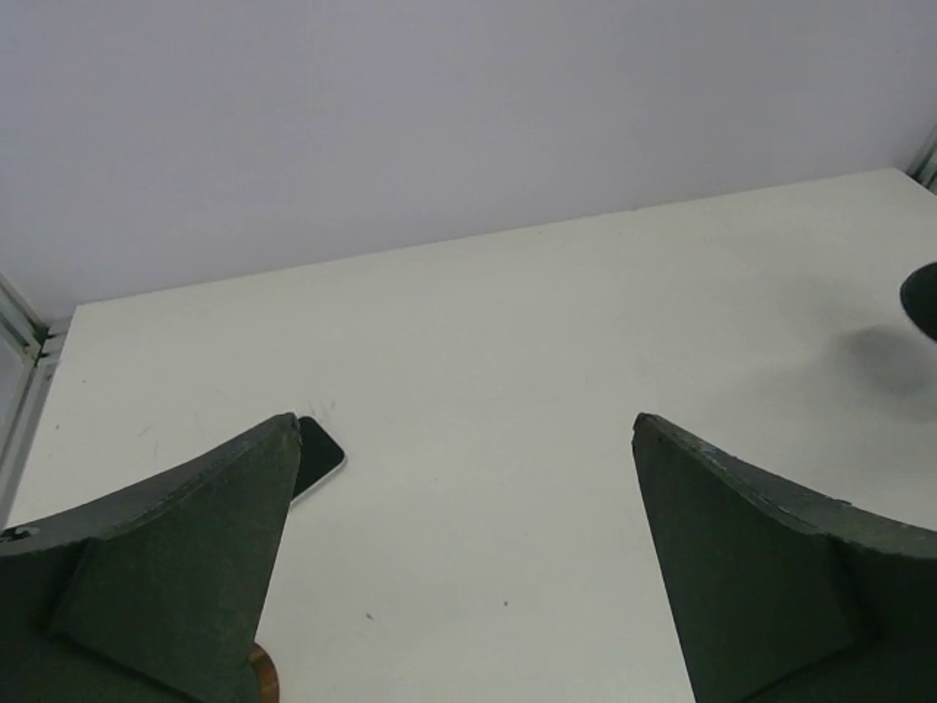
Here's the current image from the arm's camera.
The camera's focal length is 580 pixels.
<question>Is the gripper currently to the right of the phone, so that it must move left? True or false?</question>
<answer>true</answer>
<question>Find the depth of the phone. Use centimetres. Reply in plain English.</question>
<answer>Roughly 50.8 cm.</answer>
